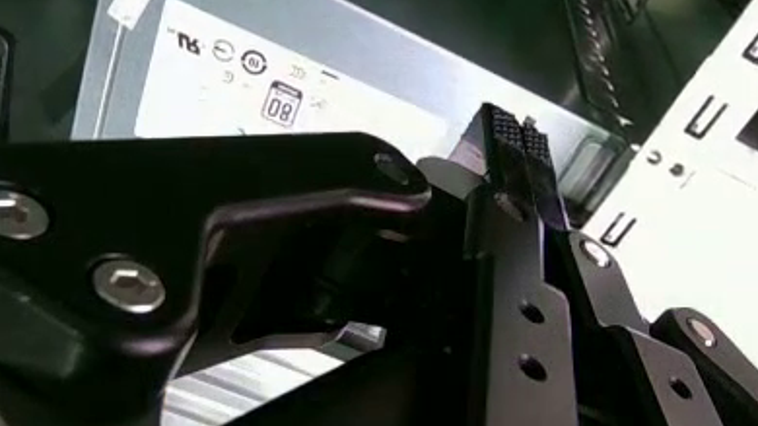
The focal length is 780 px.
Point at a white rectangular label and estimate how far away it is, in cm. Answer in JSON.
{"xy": [220, 78], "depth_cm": 20.4}
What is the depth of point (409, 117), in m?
0.209
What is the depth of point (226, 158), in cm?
10.0
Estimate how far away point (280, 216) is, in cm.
9.8
